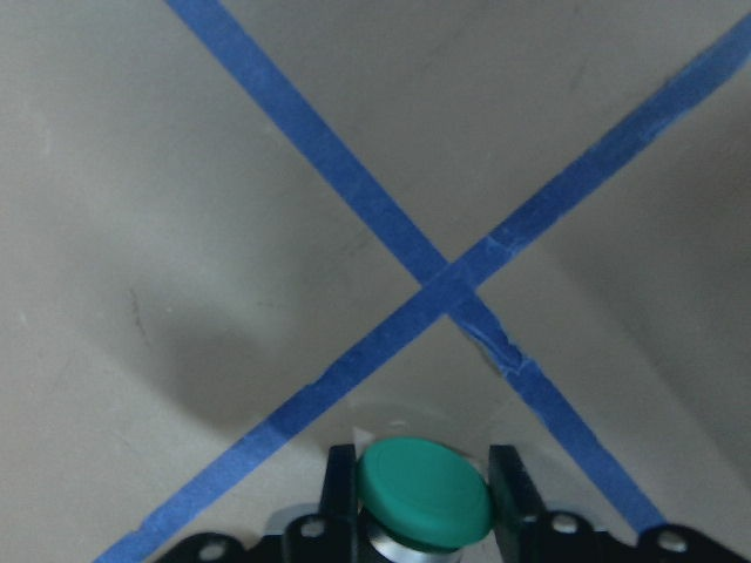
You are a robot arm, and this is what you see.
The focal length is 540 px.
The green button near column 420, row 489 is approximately 3.7 centimeters in width.
